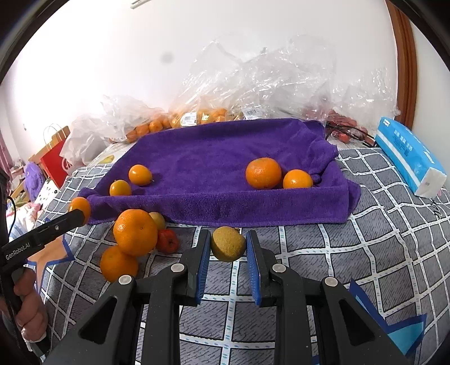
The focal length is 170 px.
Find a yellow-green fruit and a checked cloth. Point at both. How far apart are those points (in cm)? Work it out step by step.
Yellow-green fruit: at (228, 243), depth ≈ 10.3 cm
Checked cloth: at (366, 225), depth ≈ 13.7 cm
Gap across the image ≈ 14.5 cm
Depth gap = 13.7 − 10.3 = 3.4 cm
Total distance = √(gap across the image² + depth gap²) = √(14.5² + 3.4²) = 14.9 cm
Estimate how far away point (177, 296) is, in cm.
6.2
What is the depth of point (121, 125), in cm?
37.3
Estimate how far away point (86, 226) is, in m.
0.193
